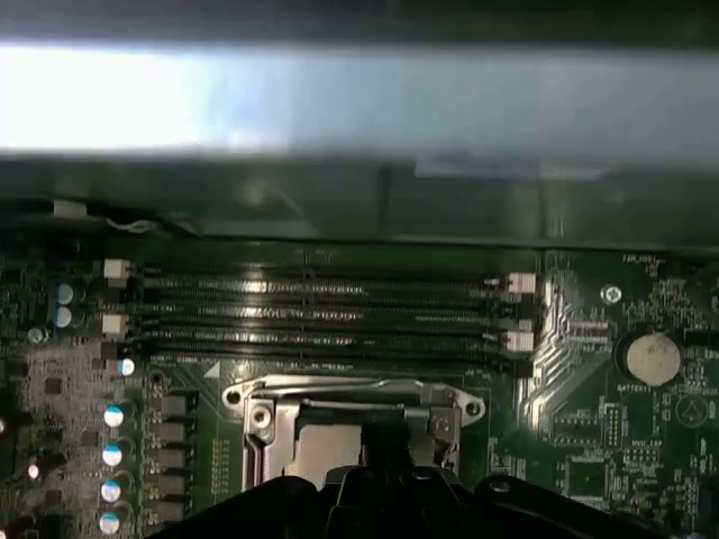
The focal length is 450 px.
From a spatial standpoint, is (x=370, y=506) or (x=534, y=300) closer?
(x=370, y=506)

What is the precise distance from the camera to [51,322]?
180 mm

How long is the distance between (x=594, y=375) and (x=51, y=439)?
0.22 meters

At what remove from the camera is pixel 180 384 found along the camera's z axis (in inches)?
6.98

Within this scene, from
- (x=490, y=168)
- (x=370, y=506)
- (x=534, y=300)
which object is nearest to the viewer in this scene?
(x=490, y=168)

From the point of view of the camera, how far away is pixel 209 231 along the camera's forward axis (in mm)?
172

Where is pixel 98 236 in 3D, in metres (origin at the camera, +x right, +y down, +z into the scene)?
(-0.105, -0.016, 0.179)

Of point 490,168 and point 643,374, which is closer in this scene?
point 490,168

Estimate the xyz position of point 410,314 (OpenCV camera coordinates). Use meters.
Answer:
(0.021, 0.016, 0.173)

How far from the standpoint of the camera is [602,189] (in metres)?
0.08

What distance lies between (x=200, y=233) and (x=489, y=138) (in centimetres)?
13.9

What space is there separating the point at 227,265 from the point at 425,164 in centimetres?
12.5

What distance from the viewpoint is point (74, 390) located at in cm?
17.9

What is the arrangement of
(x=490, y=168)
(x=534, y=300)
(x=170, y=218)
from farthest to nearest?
1. (x=534, y=300)
2. (x=170, y=218)
3. (x=490, y=168)

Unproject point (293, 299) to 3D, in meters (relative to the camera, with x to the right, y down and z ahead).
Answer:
(-0.025, 0.010, 0.175)

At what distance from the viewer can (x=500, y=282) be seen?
16.5 centimetres

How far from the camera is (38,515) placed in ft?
0.58

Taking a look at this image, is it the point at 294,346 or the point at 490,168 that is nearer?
the point at 490,168

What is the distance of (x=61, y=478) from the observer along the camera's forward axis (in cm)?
17.7

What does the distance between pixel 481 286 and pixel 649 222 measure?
0.07m

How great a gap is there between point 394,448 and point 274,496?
0.166 feet

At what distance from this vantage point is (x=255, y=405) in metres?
0.17
